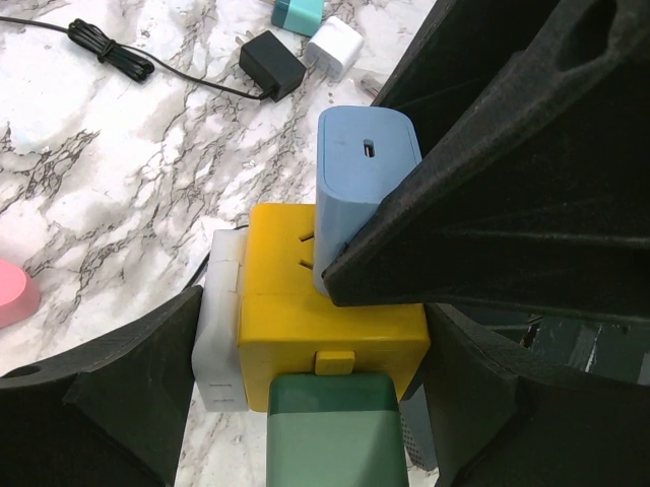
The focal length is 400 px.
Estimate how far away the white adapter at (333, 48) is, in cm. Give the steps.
Real size: about 4.6 cm
Edges: (319, 67), (350, 27)
Apparent size = sqrt((350 - 319)^2 + (67 - 27)^2) = 51 px
Distance from the camera = focal length * real size / apparent size = 400 * 4.6 / 51 = 36.1 cm
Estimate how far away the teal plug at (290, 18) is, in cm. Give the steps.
Real size: about 4.7 cm
Edges: (271, 18), (321, 18)
Apparent size = 321 - 271 = 50 px
Distance from the camera = focal length * real size / apparent size = 400 * 4.7 / 50 = 37.6 cm
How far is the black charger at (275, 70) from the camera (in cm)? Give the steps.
Real size: about 5.4 cm
Edges: (249, 41), (293, 89)
Apparent size = sqrt((293 - 249)^2 + (89 - 41)^2) = 65 px
Distance from the camera = focal length * real size / apparent size = 400 * 5.4 / 65 = 33.2 cm
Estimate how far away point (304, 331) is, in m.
0.11
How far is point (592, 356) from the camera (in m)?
0.39
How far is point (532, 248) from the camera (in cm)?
8.7
